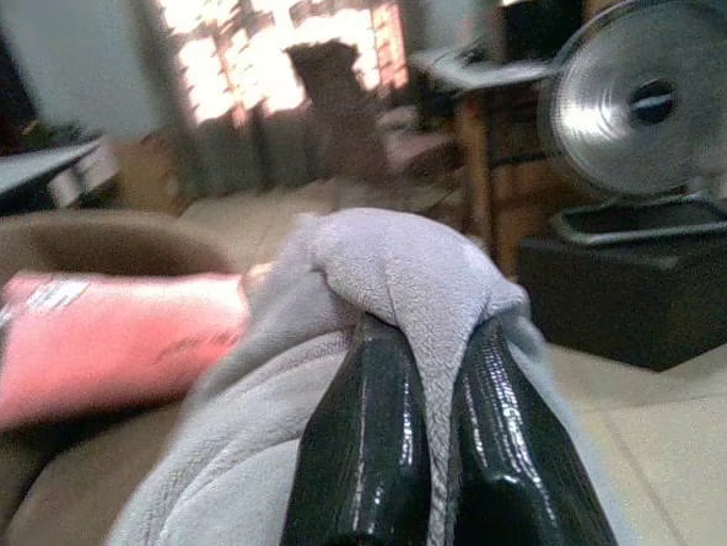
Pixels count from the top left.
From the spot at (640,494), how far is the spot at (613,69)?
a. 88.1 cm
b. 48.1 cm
a. 88.1 cm
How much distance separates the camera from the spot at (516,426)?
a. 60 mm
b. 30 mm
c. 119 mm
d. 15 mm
a. 60 mm
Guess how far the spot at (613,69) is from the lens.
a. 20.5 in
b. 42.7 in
b. 42.7 in
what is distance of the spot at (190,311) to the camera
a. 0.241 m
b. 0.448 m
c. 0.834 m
c. 0.834 m
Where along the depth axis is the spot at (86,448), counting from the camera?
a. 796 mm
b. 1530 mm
a. 796 mm
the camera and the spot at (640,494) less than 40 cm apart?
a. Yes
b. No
b. No
